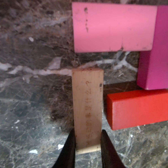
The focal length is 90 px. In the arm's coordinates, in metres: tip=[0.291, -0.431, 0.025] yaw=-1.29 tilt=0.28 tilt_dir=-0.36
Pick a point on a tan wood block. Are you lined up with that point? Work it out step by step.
Tan wood block: at (88, 101)
Spot straight below the gripper: (88, 134)
Offset right in the picture ≈ -0.002 m
Offset up in the picture ≈ 0.038 m
Picture right, in the arm's axes = (cos(yaw), sin(yaw)) = (cos(-1.29), sin(-1.29)) = (0.277, -0.961)
Picture up, in the arm's axes = (-sin(yaw), cos(yaw)) = (0.961, 0.277)
Move = offset right × picture right + offset up × picture up = -0.002 × (0.277, -0.961) + 0.038 × (0.961, 0.277) = (0.036, 0.012) m
Target = tip + move = (0.291, -0.431) + (0.036, 0.012) = (0.327, -0.419) m
Distance to move = √(0.036² + 0.012²) = 0.038 m
Lined up (within 0.02 m)? 0.038 ≥ 0.02, so no
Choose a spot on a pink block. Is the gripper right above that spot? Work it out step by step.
Pink block: at (113, 27)
Spot straight below the gripper: (88, 134)
Offset right in the picture ≈ 0.017 m
Offset up in the picture ≈ 0.090 m
Picture right, in the arm's axes = (cos(yaw), sin(yaw)) = (cos(-1.29), sin(-1.29)) = (0.277, -0.961)
Picture up, in the arm's axes = (-sin(yaw), cos(yaw)) = (0.961, 0.277)
Move = offset right × picture right + offset up × picture up = 0.017 × (0.277, -0.961) + 0.090 × (0.961, 0.277) = (0.091, 0.009) m
Target = tip + move = (0.291, -0.431) + (0.091, 0.009) = (0.382, -0.422) m
Distance to move = √(0.091² + 0.009²) = 0.091 m
Lined up (within 0.02 m)? 0.091 ≥ 0.02, so no
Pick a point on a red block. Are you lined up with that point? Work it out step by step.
Red block: at (139, 108)
Spot straight below the gripper: (88, 134)
Offset right in the picture ≈ 0.046 m
Offset up in the picture ≈ 0.027 m
Picture right, in the arm's axes = (cos(yaw), sin(yaw)) = (cos(-1.29), sin(-1.29)) = (0.277, -0.961)
Picture up, in the arm's axes = (-sin(yaw), cos(yaw)) = (0.961, 0.277)
Move = offset right × picture right + offset up × picture up = 0.046 × (0.277, -0.961) + 0.027 × (0.961, 0.277) = (0.039, -0.037) m
Target = tip + move = (0.291, -0.431) + (0.039, -0.037) = (0.330, -0.468) m
Distance to move = √(0.039² + (-0.037)²) = 0.054 m
Lined up (within 0.02 m)? 0.054 ≥ 0.02, so no
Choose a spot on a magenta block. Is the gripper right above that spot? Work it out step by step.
Magenta block: at (162, 47)
Spot straight below the gripper: (88, 134)
Offset right in the picture ≈ 0.060 m
Offset up in the picture ≈ 0.077 m
Picture right, in the arm's axes = (cos(yaw), sin(yaw)) = (cos(-1.29), sin(-1.29)) = (0.277, -0.961)
Picture up, in the arm's axes = (-sin(yaw), cos(yaw)) = (0.961, 0.277)
Move = offset right × picture right + offset up × picture up = 0.060 × (0.277, -0.961) + 0.077 × (0.961, 0.277) = (0.091, -0.036) m
Target = tip + move = (0.291, -0.431) + (0.091, -0.036) = (0.382, -0.467) m
Distance to move = √(0.091² + (-0.036)²) = 0.098 m
Lined up (within 0.02 m)? 0.098 ≥ 0.02, so no
